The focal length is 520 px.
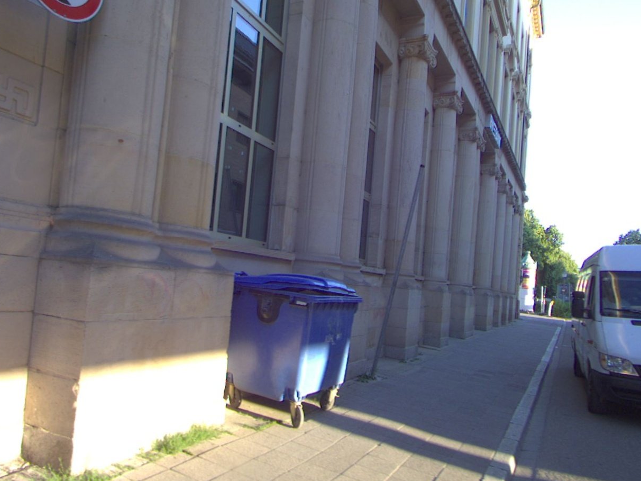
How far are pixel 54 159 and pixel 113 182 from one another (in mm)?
489

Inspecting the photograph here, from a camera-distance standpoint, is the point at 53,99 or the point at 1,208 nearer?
the point at 1,208

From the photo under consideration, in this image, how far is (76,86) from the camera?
11.7ft

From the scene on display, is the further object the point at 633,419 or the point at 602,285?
the point at 602,285

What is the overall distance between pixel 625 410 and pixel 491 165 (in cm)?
1288

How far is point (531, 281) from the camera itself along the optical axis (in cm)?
4710

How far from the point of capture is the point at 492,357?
42.1 ft

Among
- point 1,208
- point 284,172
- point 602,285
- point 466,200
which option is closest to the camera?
point 1,208

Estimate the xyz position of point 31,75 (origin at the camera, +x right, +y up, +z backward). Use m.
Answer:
(-1.93, 1.06, -3.40)

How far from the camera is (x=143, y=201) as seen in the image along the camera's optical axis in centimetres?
365

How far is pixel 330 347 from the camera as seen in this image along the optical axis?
5060mm

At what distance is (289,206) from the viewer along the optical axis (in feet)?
22.1

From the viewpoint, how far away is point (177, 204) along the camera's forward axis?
4116mm

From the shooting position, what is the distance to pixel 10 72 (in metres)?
3.26

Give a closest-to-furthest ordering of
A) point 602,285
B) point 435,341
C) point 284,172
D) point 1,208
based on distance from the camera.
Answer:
point 1,208
point 284,172
point 602,285
point 435,341

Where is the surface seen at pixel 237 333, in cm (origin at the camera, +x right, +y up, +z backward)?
(-81, -88, -502)

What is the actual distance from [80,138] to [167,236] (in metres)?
0.97

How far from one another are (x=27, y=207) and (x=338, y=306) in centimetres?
284

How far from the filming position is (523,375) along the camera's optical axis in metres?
10.4

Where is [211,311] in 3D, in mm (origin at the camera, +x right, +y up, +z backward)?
(-906, -573, -4283)

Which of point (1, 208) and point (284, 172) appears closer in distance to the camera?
point (1, 208)

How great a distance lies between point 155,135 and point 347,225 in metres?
4.05

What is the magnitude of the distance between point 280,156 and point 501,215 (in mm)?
18161
